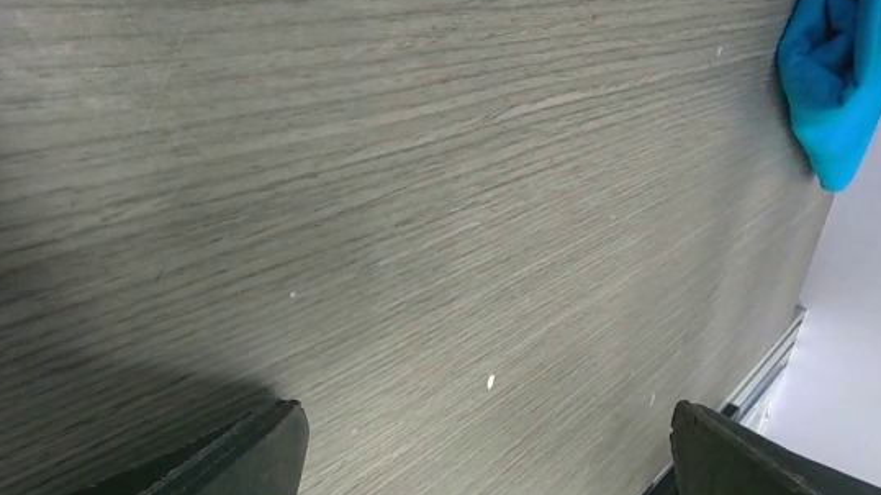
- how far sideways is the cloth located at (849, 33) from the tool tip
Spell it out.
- Right: eighteen centimetres.
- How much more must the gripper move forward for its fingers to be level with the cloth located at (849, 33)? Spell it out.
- Twenty-three centimetres.
